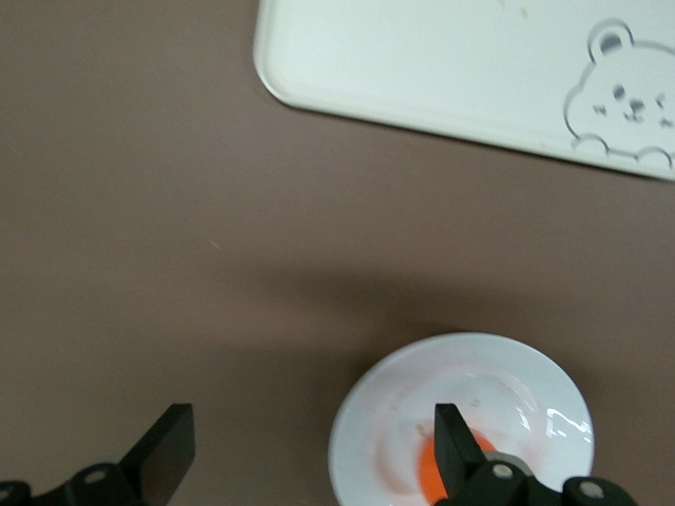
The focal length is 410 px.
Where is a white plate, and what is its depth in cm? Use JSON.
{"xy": [512, 394], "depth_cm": 36.4}
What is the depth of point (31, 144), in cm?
32.9
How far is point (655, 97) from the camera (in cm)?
32.9
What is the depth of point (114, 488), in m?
0.098
